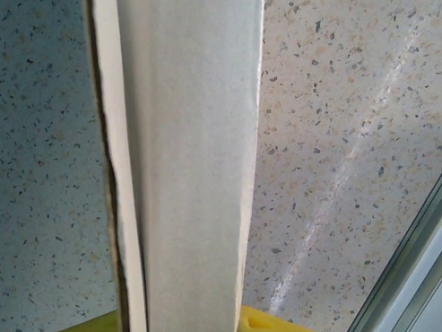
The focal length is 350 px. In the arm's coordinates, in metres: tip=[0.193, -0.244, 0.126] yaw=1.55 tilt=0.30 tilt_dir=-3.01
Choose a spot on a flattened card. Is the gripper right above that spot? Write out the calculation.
Flattened card: pixel (193, 160)
Where the gripper would land: (188, 324)
Offset right in the picture ≈ 0.002 m
Offset up in the picture ≈ 0.045 m
Picture right, in the arm's axes = (cos(yaw), sin(yaw)) = (cos(1.55), sin(1.55)) = (0.021, 1.000)
Picture up, in the arm's axes = (-sin(yaw), cos(yaw)) = (-1.000, 0.021)
Move = offset right * picture right + offset up * picture up = 0.002 * (0.021, 1.000) + 0.045 * (-1.000, 0.021) = (-0.045, 0.003) m
New position = tip + move = (0.193, -0.244) + (-0.045, 0.003) = (0.148, -0.241) m
Length of the move = sqrt((-0.045)^2 + 0.003^2) = 0.045 m
Lined up (within 0.02 m)? 0.045 >= 0.02, so no
